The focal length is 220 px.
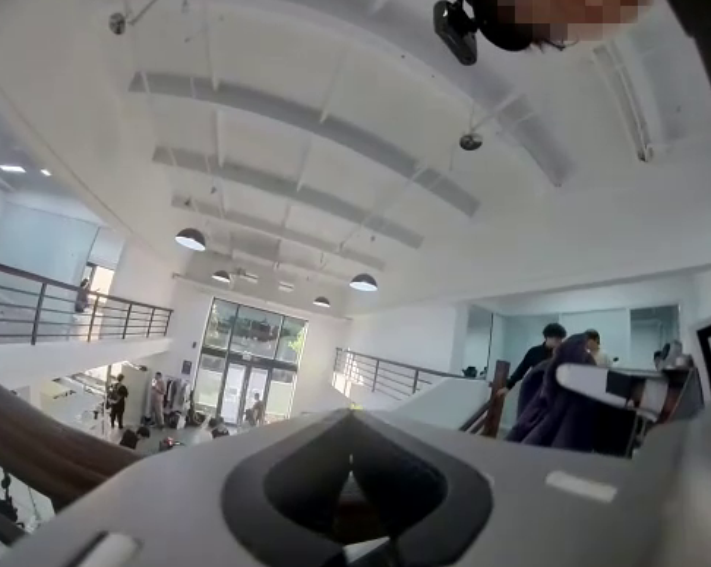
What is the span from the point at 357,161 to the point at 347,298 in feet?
12.957

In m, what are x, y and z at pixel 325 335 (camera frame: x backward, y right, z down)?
(-5.647, -0.791, 1.362)

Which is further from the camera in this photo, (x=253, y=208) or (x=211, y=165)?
(x=253, y=208)

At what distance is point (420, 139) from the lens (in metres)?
2.005

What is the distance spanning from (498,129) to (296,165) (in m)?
2.245

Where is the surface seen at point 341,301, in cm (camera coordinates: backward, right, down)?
(-588.1, -37.4, 48.8)

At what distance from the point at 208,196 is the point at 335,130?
2.527 m

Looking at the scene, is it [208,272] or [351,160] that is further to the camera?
[208,272]

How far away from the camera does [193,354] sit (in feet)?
14.562

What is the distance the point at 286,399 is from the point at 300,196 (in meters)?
4.865

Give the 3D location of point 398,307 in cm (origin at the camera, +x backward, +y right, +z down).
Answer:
(-389.3, 77.4, 42.7)

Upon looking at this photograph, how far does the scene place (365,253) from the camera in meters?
4.420

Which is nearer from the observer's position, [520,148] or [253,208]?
[520,148]

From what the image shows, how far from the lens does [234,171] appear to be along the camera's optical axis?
8.795 ft

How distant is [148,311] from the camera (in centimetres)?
358.6

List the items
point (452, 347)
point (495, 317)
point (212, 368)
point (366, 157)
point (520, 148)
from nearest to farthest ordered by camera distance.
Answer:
point (520, 148) → point (366, 157) → point (452, 347) → point (495, 317) → point (212, 368)

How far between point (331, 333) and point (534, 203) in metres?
5.051

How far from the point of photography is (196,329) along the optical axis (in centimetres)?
458.0

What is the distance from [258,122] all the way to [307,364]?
5.065m

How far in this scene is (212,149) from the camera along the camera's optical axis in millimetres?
2376

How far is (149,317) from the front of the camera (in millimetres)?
3682

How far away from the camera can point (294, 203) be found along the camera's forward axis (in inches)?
119.41

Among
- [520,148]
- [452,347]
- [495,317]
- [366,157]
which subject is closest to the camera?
[520,148]
